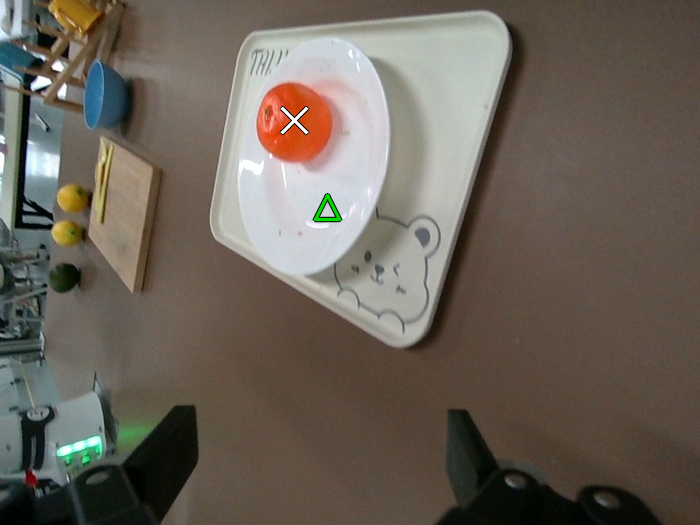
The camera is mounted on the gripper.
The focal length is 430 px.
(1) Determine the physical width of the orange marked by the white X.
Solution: 7.2 cm
